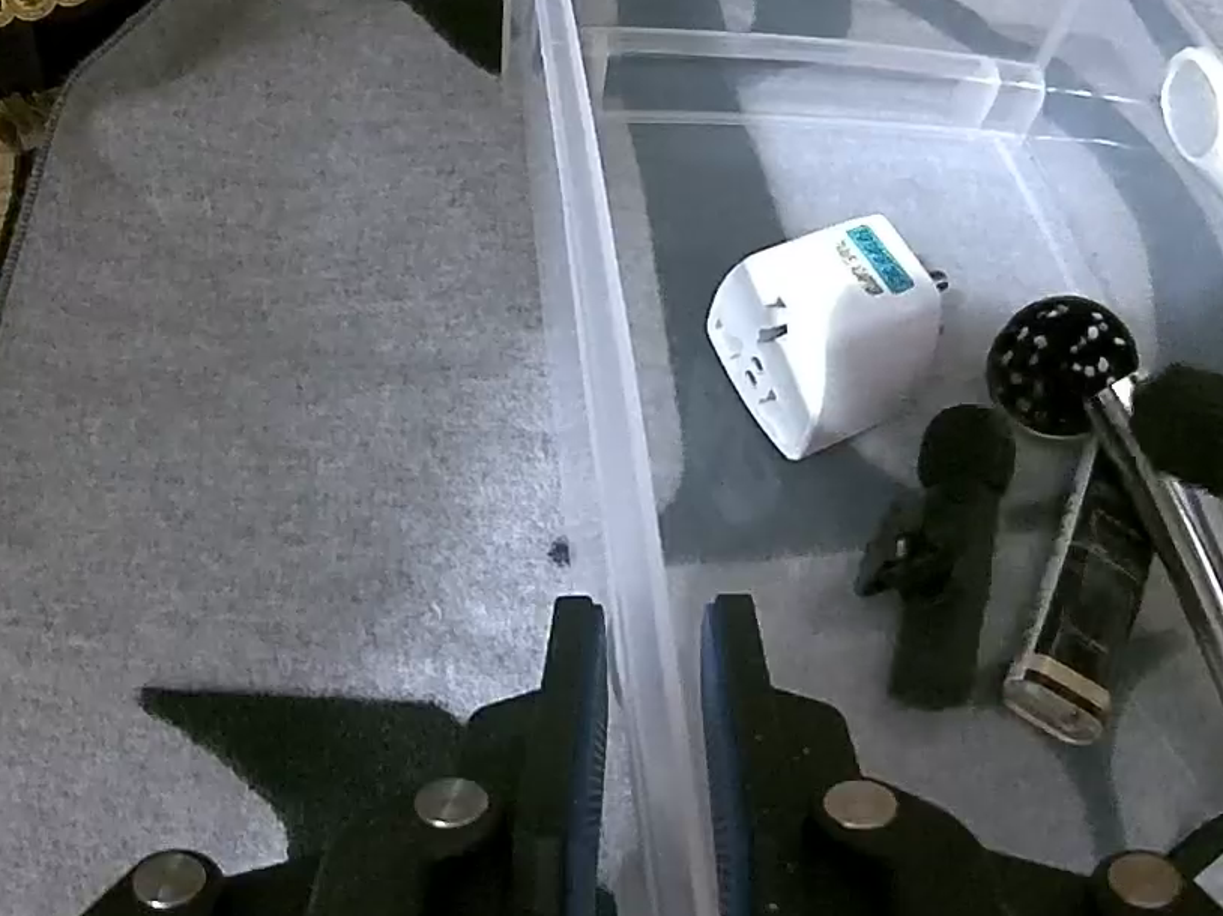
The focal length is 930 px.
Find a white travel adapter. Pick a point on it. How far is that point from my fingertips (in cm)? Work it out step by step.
Where the fingertips would meet: at (654, 635), depth ≈ 13.1 cm
White travel adapter: at (825, 328), depth ≈ 15.7 cm
Ahead = object depth - fingertip depth = 15.7 - 13.1 = 2.6 cm
Right of the fingertips ≈ 2.9 cm
Down from the fingertips ≈ -4.6 cm
Straight-line distance = sqrt(ahead^2 + right^2 + down^2) = sqrt(2.6^2 + 2.9^2 + (-4.6)^2) = 6.0 cm
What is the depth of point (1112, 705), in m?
0.166
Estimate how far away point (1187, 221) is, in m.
0.194
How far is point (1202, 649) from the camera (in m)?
0.159
